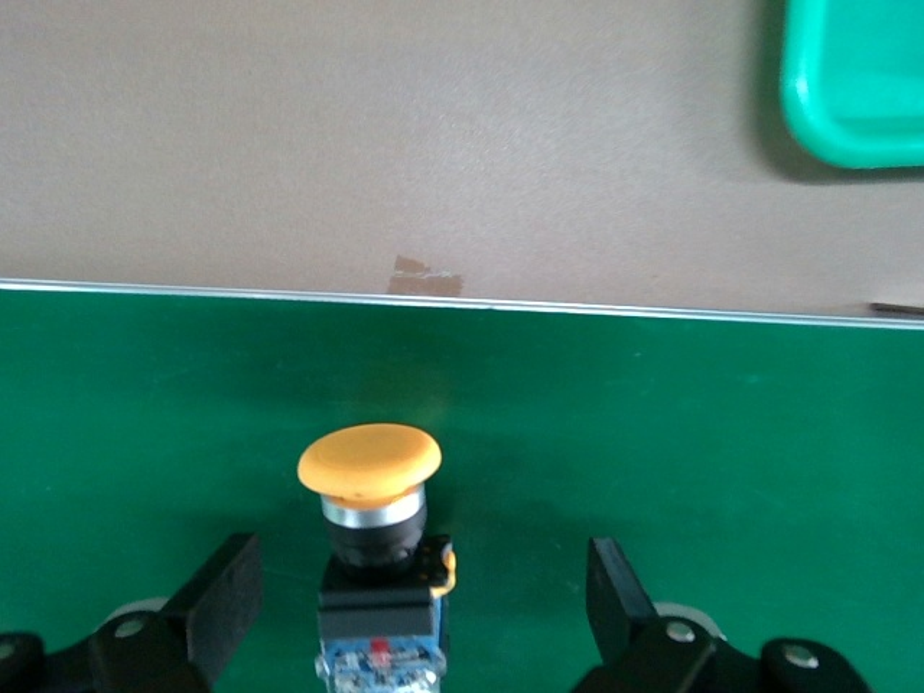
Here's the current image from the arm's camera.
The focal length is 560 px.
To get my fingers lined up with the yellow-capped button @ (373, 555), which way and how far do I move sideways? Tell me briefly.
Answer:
1.3 cm to the left, roughly.
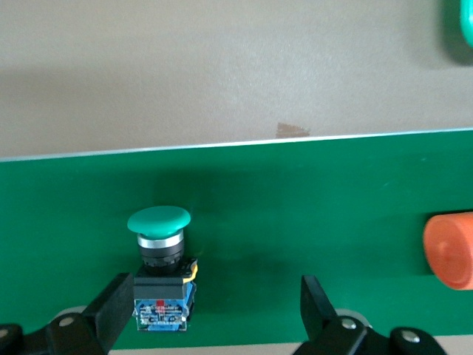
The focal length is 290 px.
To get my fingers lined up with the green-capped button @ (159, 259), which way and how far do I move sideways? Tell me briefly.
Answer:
3.8 cm to the left, roughly.
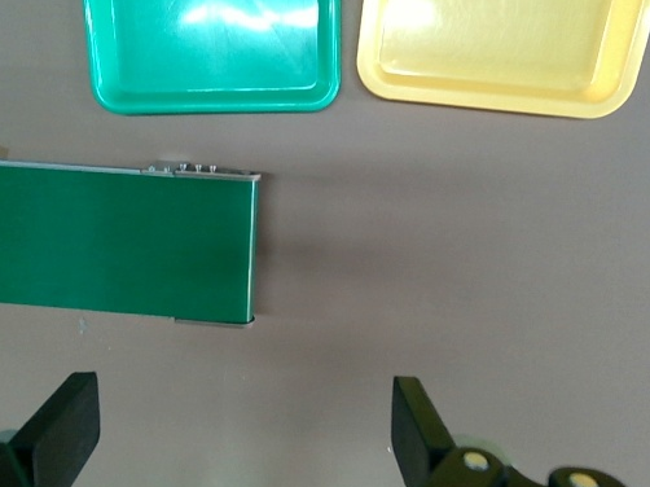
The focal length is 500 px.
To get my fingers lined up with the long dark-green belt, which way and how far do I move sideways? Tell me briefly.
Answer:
20.9 cm to the left, roughly.
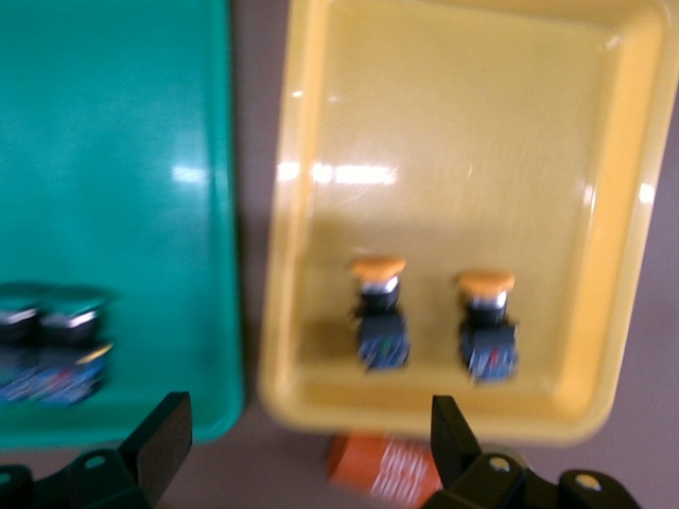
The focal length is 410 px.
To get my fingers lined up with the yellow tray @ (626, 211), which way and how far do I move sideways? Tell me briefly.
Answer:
22.2 cm to the right, roughly.
